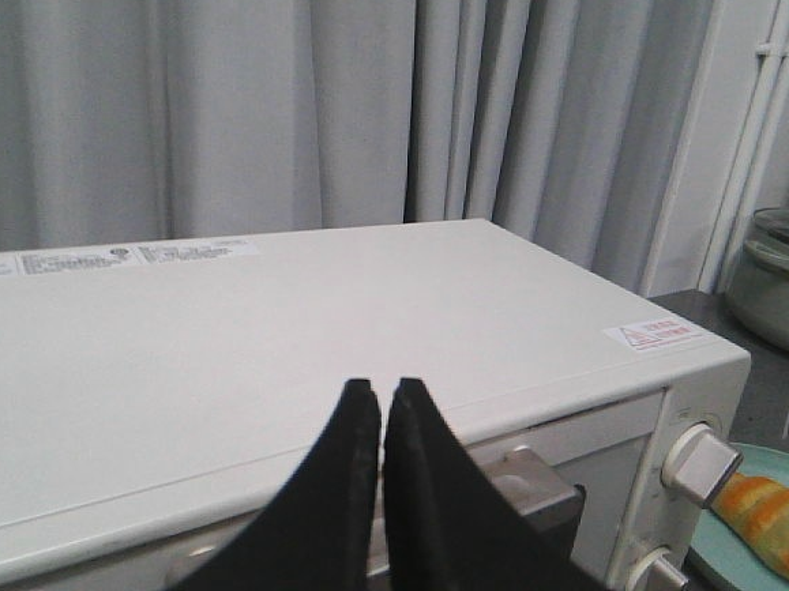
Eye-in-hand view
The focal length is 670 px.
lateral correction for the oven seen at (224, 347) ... left
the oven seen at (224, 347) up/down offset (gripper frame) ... down 6.5cm
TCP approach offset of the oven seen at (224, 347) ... 14.2cm
